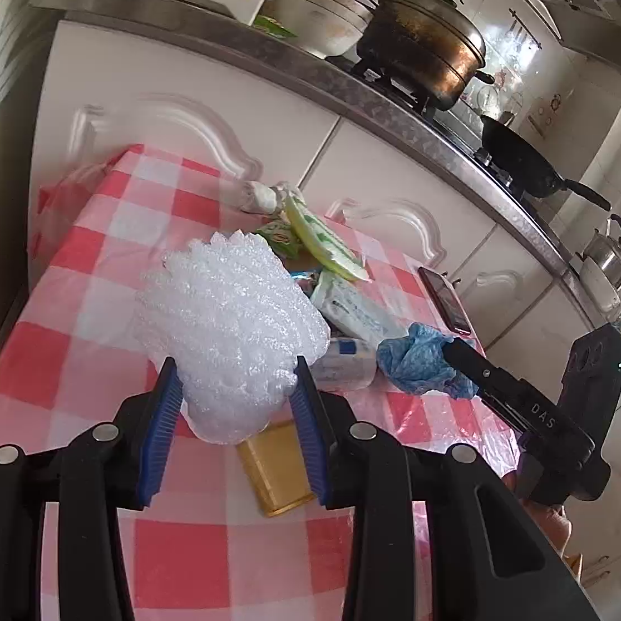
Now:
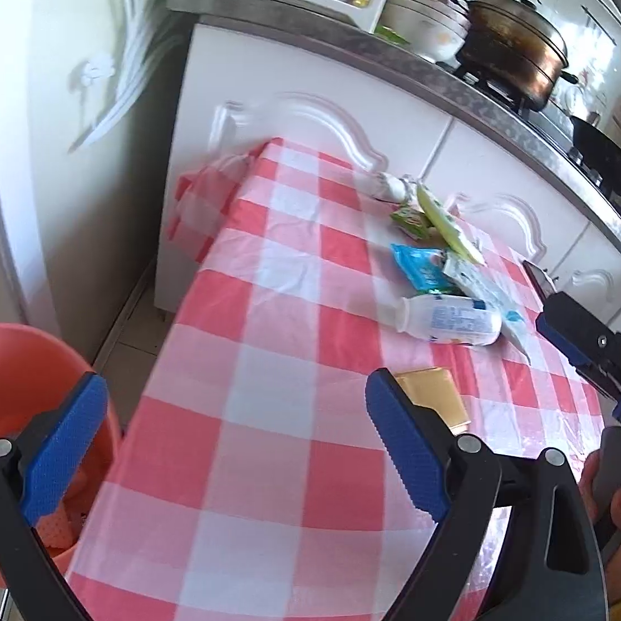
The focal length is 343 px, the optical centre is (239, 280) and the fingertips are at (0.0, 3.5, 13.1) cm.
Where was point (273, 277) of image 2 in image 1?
[96, 326]
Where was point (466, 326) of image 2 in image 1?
[329, 376]
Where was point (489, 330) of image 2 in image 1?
[360, 377]
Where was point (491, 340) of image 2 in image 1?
[365, 384]
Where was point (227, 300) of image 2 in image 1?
[41, 359]
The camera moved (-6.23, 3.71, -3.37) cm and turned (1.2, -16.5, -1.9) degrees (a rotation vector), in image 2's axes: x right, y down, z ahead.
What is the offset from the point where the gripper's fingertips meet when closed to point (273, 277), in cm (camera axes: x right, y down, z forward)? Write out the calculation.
Match in image 1: (96, 326)
Lens distortion: too large to triangulate
Depth by eye ≈ 28.0 cm
Right of the camera = (x − centre x) × depth ÷ focal length = (273 − 239) × 28.0 ÷ 343 = 2.8 cm
Down from the camera = (y − centre y) × depth ÷ focal length = (277 − 280) × 28.0 ÷ 343 = -0.2 cm
From the fingertips = (right, down, depth) − fingertips = (2.8, -0.2, 28.0) − (0.0, 3.5, 13.1) = (2.8, -3.7, 14.9) cm
Between the fingers? no
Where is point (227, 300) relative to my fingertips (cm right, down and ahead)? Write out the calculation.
Match in image 1: (41, 359)
Lens distortion: too large to triangulate
Depth by eye ≈ 25.3 cm
Right of the camera = (x − centre x) × depth ÷ focal length = (227 − 239) × 25.3 ÷ 343 = -0.9 cm
Down from the camera = (y − centre y) × depth ÷ focal length = (300 − 280) × 25.3 ÷ 343 = 1.5 cm
From the fingertips = (right, down, depth) − fingertips = (-0.9, 1.5, 25.3) − (0.0, 3.5, 13.1) = (-0.9, -2.0, 12.2) cm
Between the fingers? no
